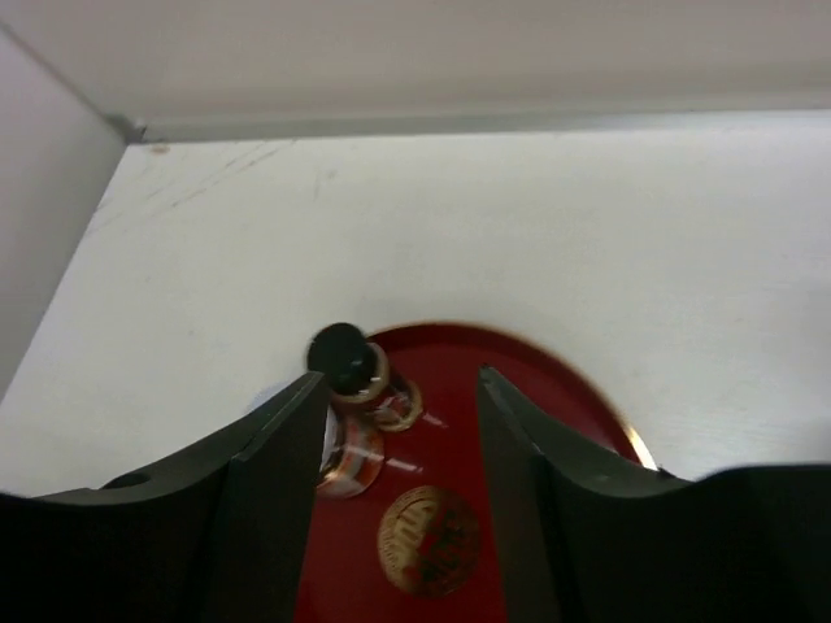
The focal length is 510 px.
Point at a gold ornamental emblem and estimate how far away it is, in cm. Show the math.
Location: (429, 532)
Edges: (378, 541), (479, 541)
Size in pixels = 479 − 378 = 101 px
Real size ≈ 7.0 cm
Distance from the camera = focal length × real size / size in pixels = 510 × 7.0 / 101 = 35.3 cm
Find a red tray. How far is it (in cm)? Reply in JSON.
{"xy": [344, 584], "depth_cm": 34.7}
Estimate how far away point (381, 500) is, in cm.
36.2
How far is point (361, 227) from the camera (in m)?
0.464
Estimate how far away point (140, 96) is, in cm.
57.9
